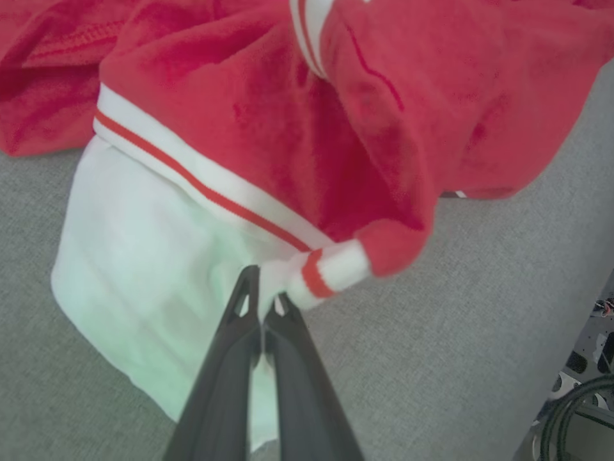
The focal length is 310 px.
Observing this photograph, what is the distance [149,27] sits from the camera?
107 millimetres

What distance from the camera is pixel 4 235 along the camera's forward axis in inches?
4.49

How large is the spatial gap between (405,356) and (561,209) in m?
0.128

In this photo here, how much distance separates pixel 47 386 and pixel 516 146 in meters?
0.236

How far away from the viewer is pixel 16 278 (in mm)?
114

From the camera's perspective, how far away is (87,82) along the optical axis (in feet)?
0.359

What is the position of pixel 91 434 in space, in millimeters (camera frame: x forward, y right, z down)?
(117, -88, 84)

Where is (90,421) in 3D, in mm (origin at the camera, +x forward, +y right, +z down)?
(117, -88, 79)

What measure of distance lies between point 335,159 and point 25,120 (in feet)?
0.402

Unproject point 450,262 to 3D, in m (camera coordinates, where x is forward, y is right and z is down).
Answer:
(0.166, 0.071, 0.016)

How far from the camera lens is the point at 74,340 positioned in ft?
0.385

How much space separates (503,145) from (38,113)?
0.661ft

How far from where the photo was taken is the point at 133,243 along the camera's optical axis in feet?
0.354

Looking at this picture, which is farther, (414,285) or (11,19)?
(414,285)

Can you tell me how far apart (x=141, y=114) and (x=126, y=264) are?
0.179 feet

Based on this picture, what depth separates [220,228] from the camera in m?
0.112

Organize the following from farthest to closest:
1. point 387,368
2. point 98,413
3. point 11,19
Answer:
point 387,368 > point 98,413 > point 11,19

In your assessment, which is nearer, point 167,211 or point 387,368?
point 167,211

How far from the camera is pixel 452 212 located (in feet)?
0.547

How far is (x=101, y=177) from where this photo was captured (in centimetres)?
10.6

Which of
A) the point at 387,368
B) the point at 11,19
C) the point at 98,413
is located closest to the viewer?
the point at 11,19

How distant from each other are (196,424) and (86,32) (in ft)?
0.443
